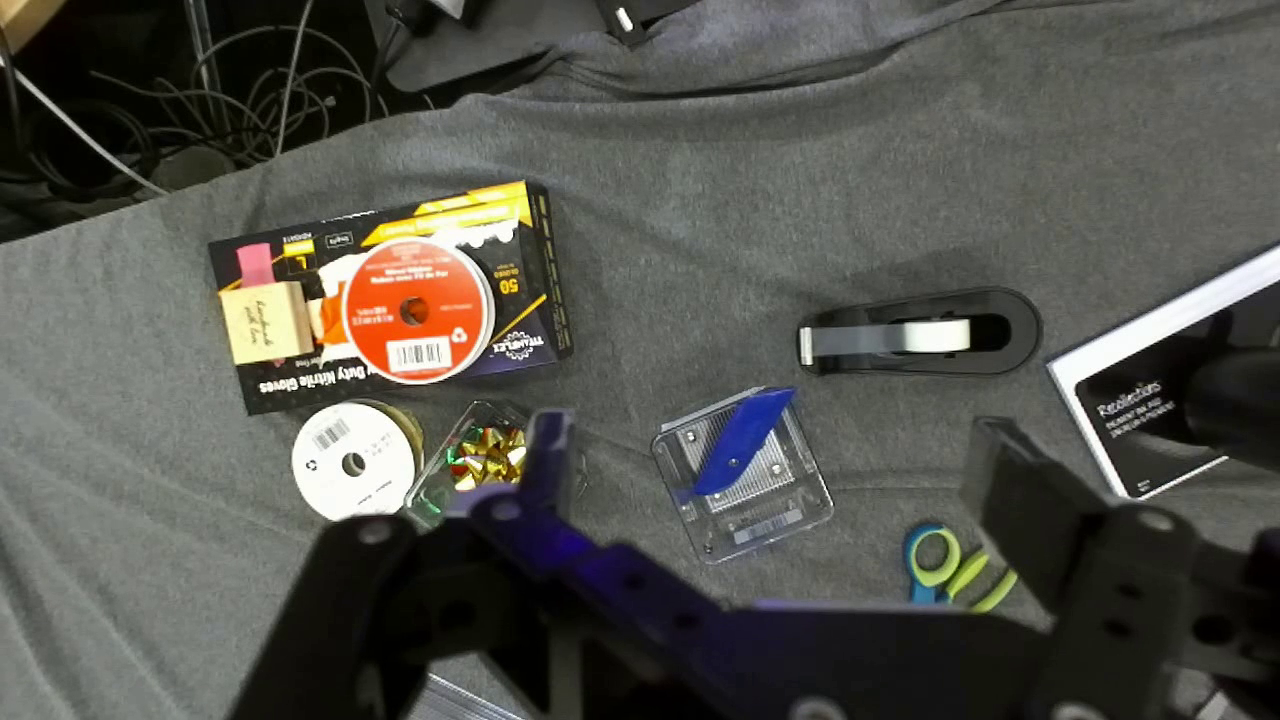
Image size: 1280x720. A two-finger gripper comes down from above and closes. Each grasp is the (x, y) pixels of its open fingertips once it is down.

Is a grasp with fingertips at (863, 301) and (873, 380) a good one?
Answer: Yes

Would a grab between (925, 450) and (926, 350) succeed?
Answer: No

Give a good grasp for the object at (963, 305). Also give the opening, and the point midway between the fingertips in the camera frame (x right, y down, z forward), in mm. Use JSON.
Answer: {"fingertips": [[914, 387], [917, 277]], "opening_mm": 81, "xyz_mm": [200, -23, 536]}

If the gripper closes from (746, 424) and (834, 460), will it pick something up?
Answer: No

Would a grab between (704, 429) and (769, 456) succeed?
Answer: Yes

